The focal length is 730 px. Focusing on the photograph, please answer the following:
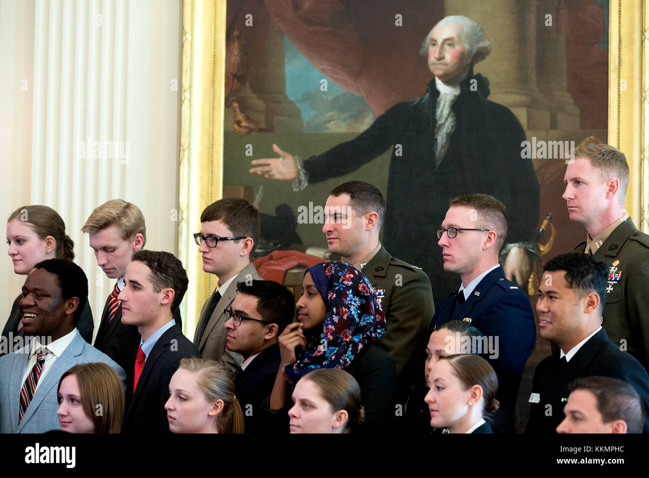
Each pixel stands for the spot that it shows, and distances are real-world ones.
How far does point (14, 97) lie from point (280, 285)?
13.9 ft

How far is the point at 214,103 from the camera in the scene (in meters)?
6.73

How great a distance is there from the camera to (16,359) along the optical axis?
156 inches

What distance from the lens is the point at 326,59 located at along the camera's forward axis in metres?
6.68

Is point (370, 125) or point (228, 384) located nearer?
point (228, 384)

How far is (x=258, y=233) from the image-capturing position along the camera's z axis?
15.1 feet

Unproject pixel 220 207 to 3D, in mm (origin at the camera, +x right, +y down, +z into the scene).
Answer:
(-640, -196, 4539)

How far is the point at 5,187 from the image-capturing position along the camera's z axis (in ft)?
22.9

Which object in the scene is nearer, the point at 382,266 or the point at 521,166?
the point at 382,266

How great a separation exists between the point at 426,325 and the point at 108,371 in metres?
1.75

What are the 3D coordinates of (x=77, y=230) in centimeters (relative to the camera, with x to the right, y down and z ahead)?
(-232, -8, 689)

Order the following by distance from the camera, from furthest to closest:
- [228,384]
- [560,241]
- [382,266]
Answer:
[560,241]
[382,266]
[228,384]

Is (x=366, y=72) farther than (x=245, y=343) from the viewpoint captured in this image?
Yes

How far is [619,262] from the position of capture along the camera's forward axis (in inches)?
151

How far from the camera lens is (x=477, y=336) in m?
3.61

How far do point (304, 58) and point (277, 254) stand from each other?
181 cm

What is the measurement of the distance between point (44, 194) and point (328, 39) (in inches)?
119

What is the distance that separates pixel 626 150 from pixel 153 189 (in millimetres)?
4253

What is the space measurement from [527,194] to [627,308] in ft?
8.94

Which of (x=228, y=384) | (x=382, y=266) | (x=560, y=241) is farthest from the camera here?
(x=560, y=241)

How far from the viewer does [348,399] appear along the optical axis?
3.32 m

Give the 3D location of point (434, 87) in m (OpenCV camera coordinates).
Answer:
(0.98, -1.34, 6.53)

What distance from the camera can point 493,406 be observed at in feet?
10.7
